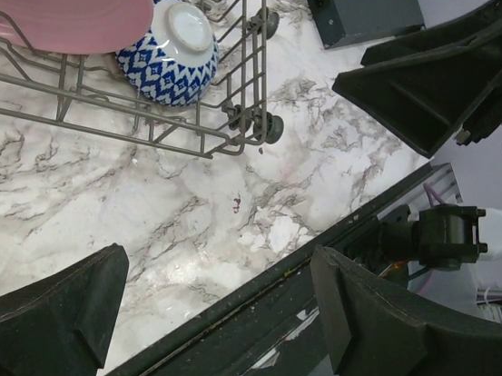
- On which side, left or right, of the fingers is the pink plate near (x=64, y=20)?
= left
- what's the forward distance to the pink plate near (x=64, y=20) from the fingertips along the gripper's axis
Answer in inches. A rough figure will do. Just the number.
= 9
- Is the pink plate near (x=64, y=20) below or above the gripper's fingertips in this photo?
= above
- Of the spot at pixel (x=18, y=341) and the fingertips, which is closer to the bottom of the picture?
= the spot at pixel (x=18, y=341)
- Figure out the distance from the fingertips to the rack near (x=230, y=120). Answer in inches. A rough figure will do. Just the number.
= 11
